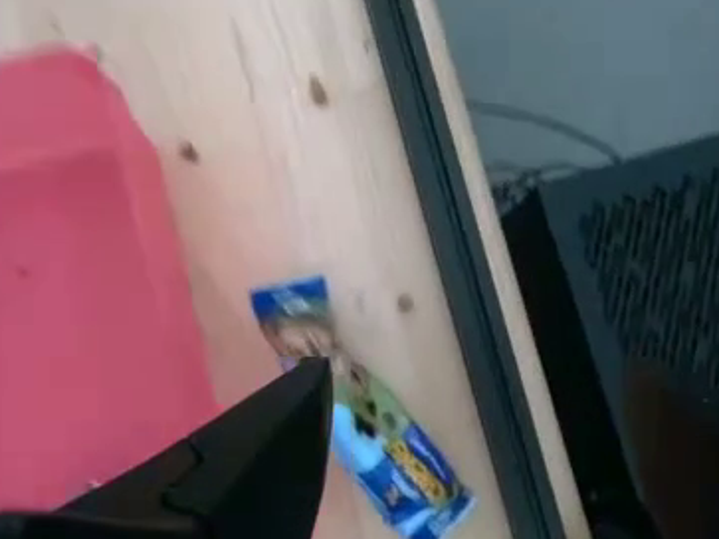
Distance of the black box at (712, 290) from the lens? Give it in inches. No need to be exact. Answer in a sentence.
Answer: From where the picture was taken, the black box at (712, 290) is about 22 inches away.
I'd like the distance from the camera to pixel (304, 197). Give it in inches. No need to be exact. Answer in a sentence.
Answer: The estimated depth of pixel (304, 197) from the camera is 12 inches.
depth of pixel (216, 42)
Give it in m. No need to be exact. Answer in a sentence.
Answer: The distance from the camera to pixel (216, 42) is 0.31 metres.
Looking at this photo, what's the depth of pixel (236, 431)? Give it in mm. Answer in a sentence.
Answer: Looking through the camera, pixel (236, 431) is about 76 millimetres away.
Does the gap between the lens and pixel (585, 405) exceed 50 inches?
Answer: No.
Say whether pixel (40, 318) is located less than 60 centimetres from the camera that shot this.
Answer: Yes.
